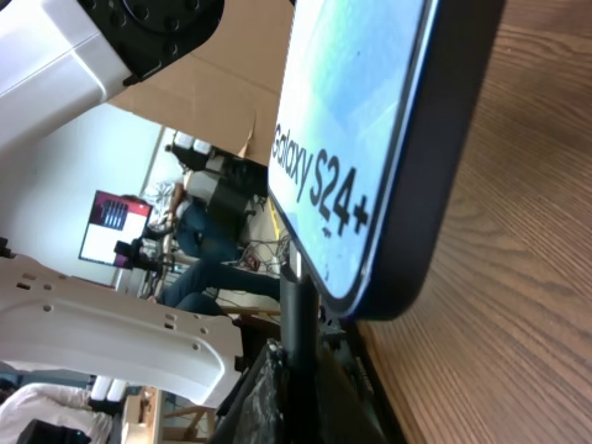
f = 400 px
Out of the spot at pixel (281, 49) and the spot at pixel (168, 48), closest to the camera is the spot at pixel (168, 48).
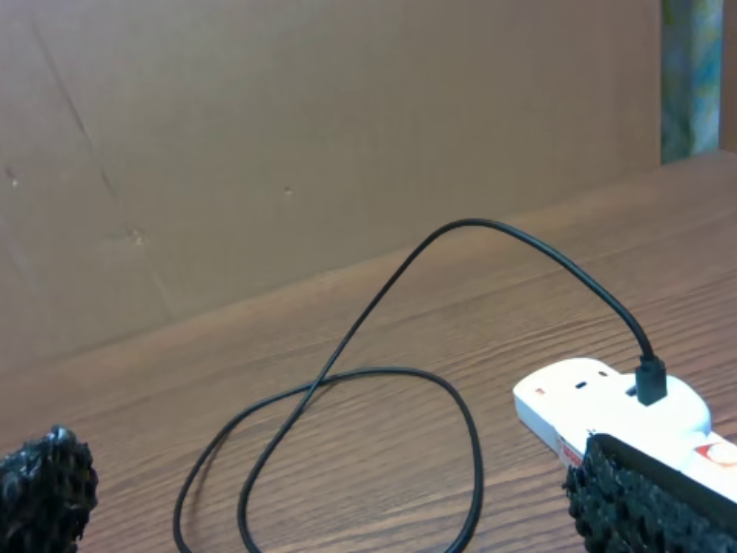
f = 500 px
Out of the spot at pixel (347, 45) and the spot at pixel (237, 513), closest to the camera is the spot at pixel (237, 513).
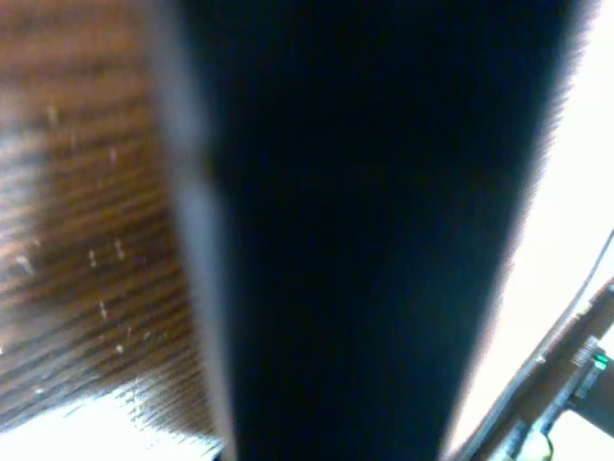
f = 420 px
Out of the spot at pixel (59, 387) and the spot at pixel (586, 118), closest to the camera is the spot at pixel (59, 387).
